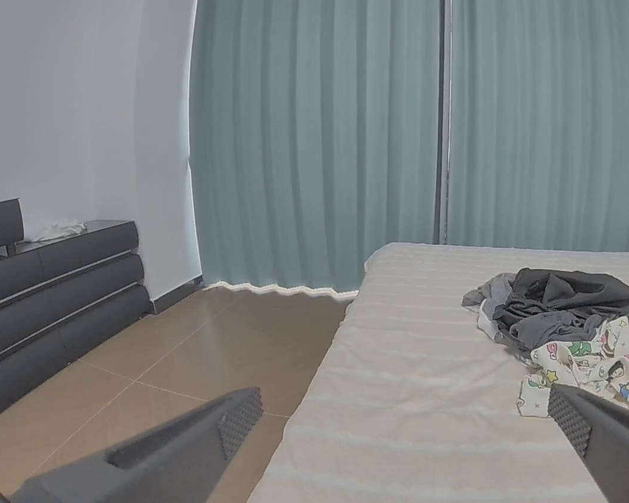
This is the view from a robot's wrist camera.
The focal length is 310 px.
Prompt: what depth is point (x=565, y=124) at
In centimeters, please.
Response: 122.8 cm.

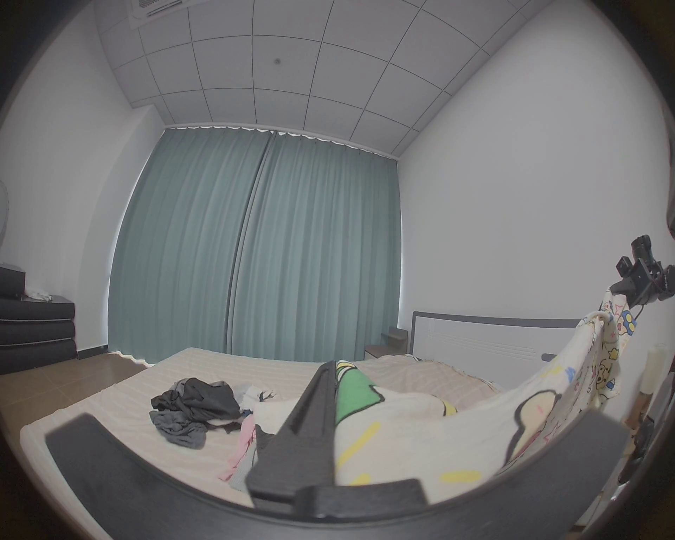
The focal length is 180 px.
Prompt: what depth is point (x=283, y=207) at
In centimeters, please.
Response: 179.0 cm.

